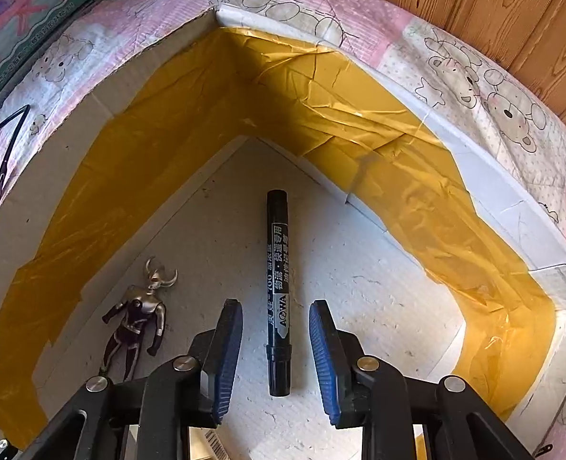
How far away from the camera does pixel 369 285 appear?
0.612ft

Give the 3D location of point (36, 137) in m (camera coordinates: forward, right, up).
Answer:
(0.242, -0.289, 0.111)

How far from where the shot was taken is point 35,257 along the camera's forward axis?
0.386ft

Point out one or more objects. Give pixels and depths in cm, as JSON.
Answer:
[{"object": "pink cartoon-bear quilt", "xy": [489, 101], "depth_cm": 22.4}, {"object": "black marker", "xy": [278, 286], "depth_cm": 17.7}]

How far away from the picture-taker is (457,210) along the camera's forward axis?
0.111 m

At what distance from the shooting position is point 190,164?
186 mm

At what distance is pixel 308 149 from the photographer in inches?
6.70

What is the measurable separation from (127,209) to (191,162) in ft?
0.175

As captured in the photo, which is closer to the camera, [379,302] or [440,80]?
[379,302]

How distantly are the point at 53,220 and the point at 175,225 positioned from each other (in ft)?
0.312

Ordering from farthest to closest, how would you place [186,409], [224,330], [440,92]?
[440,92], [224,330], [186,409]

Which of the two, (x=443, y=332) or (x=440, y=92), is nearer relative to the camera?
(x=443, y=332)

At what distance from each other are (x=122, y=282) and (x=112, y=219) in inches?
2.43

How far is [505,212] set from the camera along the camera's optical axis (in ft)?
0.286

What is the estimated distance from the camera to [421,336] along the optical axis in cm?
17.5

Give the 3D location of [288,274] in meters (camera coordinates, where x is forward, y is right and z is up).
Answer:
(0.184, 0.004, -0.028)

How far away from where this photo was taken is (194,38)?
112 millimetres

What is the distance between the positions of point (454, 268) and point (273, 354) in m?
0.119
